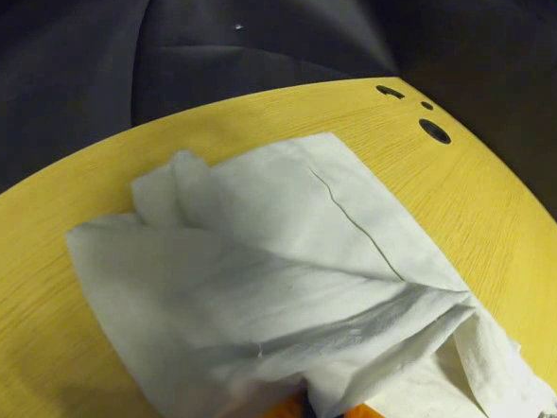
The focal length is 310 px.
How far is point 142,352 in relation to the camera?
0.12 meters

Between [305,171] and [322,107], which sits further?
[322,107]

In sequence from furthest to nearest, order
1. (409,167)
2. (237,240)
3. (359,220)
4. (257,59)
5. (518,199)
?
1. (257,59)
2. (518,199)
3. (409,167)
4. (359,220)
5. (237,240)

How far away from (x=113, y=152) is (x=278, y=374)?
0.20m

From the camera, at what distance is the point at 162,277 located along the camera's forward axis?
14.7 centimetres

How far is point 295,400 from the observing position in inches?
4.58

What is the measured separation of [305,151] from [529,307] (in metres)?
0.27

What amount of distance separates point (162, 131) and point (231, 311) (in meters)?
0.16

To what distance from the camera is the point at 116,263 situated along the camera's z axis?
146mm

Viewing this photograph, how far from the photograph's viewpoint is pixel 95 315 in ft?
0.43

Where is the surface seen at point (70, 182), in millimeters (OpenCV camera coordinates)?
(-140, -28, 169)

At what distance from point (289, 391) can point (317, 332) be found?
1.53 inches

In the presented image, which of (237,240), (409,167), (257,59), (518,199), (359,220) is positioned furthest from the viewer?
(257,59)

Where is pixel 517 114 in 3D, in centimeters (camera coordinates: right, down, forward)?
(35.8, -19.6, 34.7)

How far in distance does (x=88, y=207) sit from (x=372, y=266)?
0.613ft

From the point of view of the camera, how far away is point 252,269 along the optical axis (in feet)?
0.53

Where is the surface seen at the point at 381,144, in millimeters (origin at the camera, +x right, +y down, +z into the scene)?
(99, -77, 285)

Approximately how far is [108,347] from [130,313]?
2.4cm

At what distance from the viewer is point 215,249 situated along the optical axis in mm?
163

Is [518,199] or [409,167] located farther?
[518,199]

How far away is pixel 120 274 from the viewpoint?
0.14m

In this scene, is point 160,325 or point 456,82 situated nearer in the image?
point 160,325

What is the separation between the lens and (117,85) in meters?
0.44
